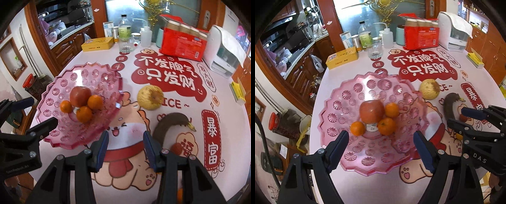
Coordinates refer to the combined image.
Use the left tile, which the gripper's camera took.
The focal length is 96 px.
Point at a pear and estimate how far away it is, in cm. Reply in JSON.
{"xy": [150, 97], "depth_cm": 22.4}
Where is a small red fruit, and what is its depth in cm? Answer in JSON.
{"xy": [176, 148], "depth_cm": 18.5}
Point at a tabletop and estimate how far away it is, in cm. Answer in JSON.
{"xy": [191, 117], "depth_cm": 24.6}
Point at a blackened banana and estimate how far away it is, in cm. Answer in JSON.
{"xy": [168, 125], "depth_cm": 21.4}
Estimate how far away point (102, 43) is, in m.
0.434
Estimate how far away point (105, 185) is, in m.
0.171
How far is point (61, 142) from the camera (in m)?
0.161
